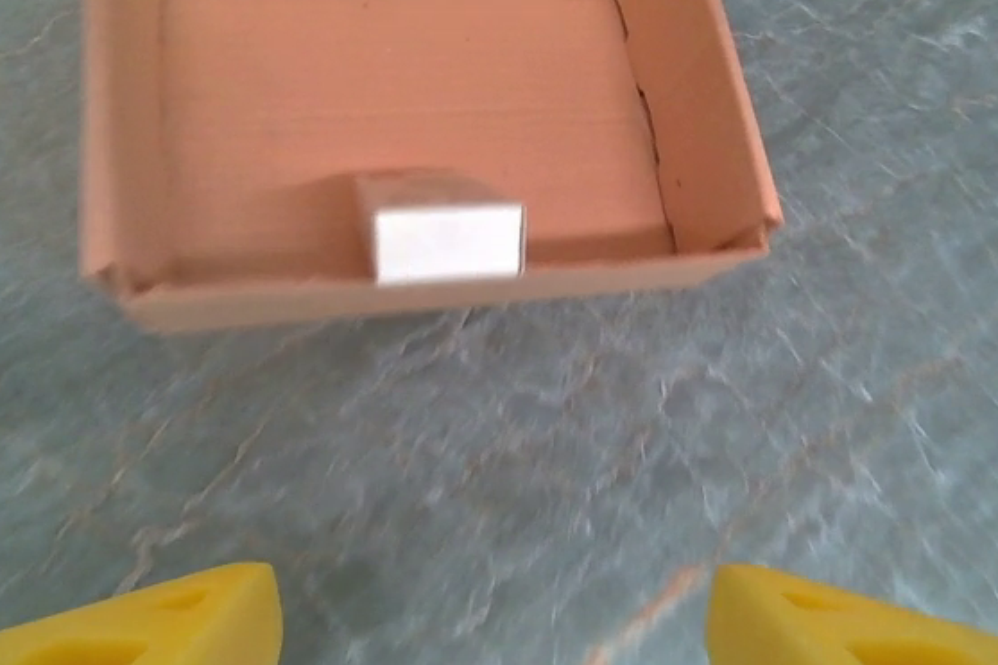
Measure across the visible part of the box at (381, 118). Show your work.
Real size ≈ 15.1 cm
Edge pixels: (85, 118), (753, 118)
Size in pixels = 753 - 85 = 668 px
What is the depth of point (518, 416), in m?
0.185
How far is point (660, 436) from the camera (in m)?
0.191
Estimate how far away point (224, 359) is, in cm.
17.4
